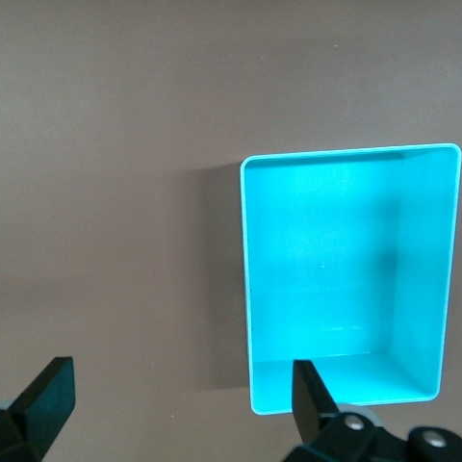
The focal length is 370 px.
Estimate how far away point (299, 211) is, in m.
0.51
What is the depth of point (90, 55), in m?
0.46
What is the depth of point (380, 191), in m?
0.51
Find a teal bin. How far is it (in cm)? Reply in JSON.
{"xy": [348, 230], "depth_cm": 51.8}
